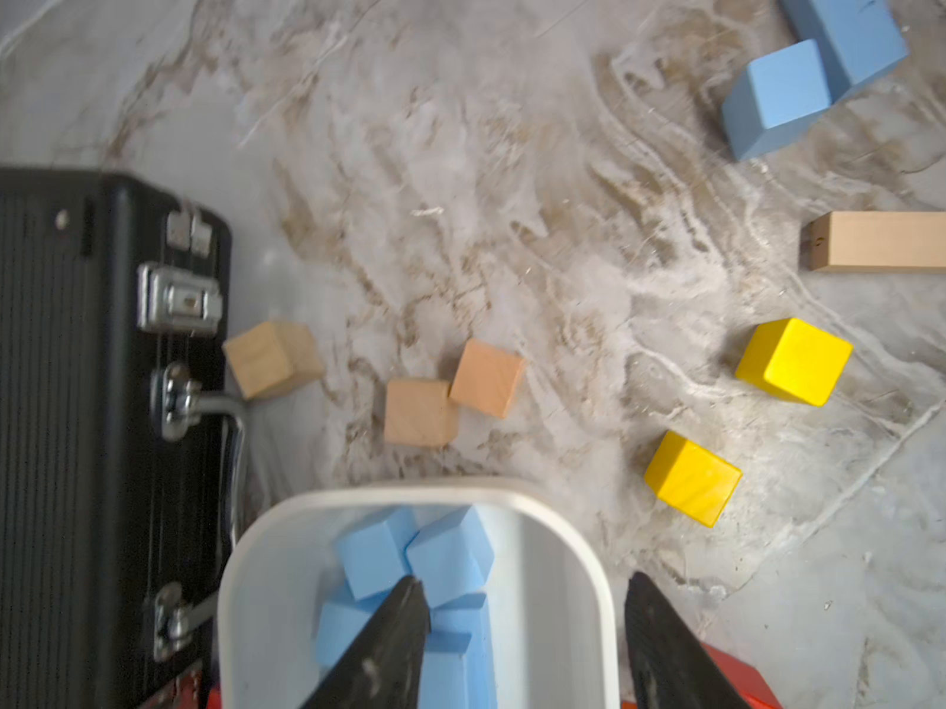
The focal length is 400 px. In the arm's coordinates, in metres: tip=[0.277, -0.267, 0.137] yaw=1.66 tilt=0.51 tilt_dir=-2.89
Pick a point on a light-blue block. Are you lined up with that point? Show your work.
Light-blue block: at (776, 101)
Spot straight below the gripper: (541, 510)
Error right in the image: about 0.105 m
Error up in the image: about 0.163 m
Image right, in the arm's axes = (cos(yaw), sin(yaw)) = (cos(1.66), sin(1.66)) = (-0.089, 0.996)
Image up, in the arm's axes = (-sin(yaw), cos(yaw)) = (-0.996, -0.089)
Move = error right * image right + error up * image up = 0.105 * (-0.089, 0.996) + 0.163 * (-0.996, -0.089) = (-0.172, 0.090) m
Goal = tip + move = (0.277, -0.267) + (-0.172, 0.090) = (0.105, -0.177) m
Length of the move = sqrt((-0.172)^2 + 0.090^2) = 0.194 m
Lined up (within 0.02 m)? 0.194 >= 0.02, so no
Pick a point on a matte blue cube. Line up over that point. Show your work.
Matte blue cube: at (369, 547)
Spot straight below the gripper: (541, 510)
Error right in the image: about -0.086 m
Error up in the image: about -0.028 m
Image right, in the arm's axes = (cos(yaw), sin(yaw)) = (cos(1.66), sin(1.66)) = (-0.089, 0.996)
Image up, in the arm's axes = (-sin(yaw), cos(yaw)) = (-0.996, -0.089)
Move = error right * image right + error up * image up = -0.086 * (-0.089, 0.996) + (-0.028) * (-0.996, -0.089) = (0.036, -0.083) m
Goal = tip + move = (0.277, -0.267) + (0.036, -0.083) = (0.313, -0.350) m
Length of the move = sqrt(0.036^2 + (-0.083)^2) = 0.090 m
Lined up before the move (within 0.02 m)? 0.090 >= 0.02, so no
